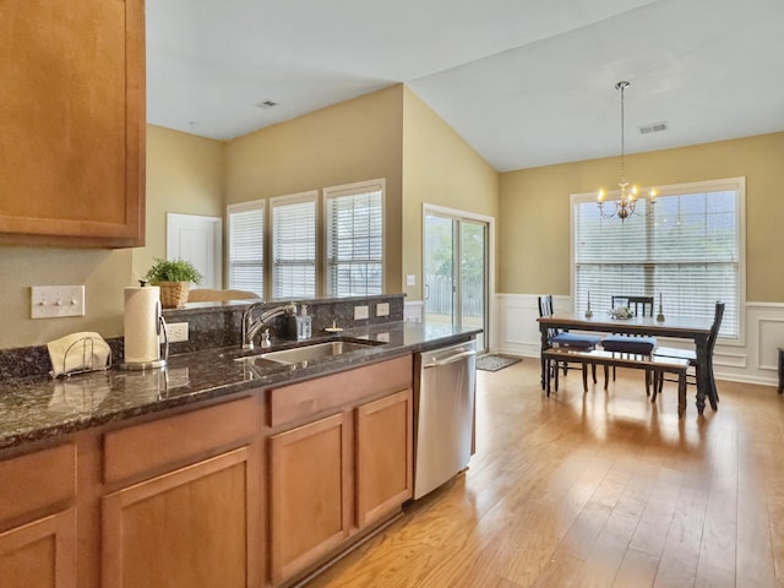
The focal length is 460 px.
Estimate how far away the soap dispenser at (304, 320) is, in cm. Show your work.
Edges: (304, 304), (303, 340)
True span ~ 19.9 cm
Span in the image = sqrt((304 - 303)**2 + (340 - 304)**2) = 36 px
Distance = focal length * true span / span in the image = 460 * 19.9 / 36 = 254.3 cm
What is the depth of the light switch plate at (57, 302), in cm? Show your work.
Edges: (30, 302), (85, 301)
True span ~ 20.2 cm
Span in the image = sqrt((85 - 30)**2 + (302 - 301)**2) = 55 px
Distance = focal length * true span / span in the image = 460 * 20.2 / 55 = 168.9 cm
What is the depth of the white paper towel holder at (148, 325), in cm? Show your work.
Edges: (145, 280), (143, 369)
True span ~ 34.4 cm
Span in the image = sqrt((145 - 143)**2 + (369 - 280)**2) = 89 px
Distance = focal length * true span / span in the image = 460 * 34.4 / 89 = 177.8 cm
